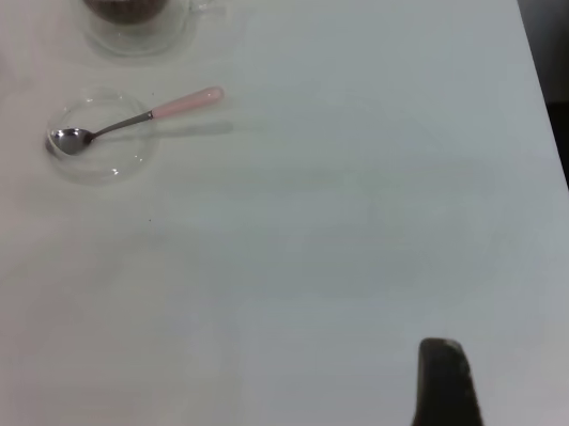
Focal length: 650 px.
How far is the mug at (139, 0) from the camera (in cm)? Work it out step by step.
Physical size ≈ 13.3 cm
Opposite edges: (71, 0), (213, 0)
Apparent size = 213 - 71 = 142 px
Distance = focal length · physical size / apparent size = 650 · 13.3 / 142 = 60.9 cm
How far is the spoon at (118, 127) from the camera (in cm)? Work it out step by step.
Physical size ≈ 13.8 cm
Opposite edges: (56, 145), (219, 99)
Apparent size = √((219 - 56)² + (145 - 99)²) = 169 px
Distance = focal length · physical size / apparent size = 650 · 13.8 / 169 = 53.1 cm
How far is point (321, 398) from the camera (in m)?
0.451
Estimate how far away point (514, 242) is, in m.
0.515
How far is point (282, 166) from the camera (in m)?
0.541
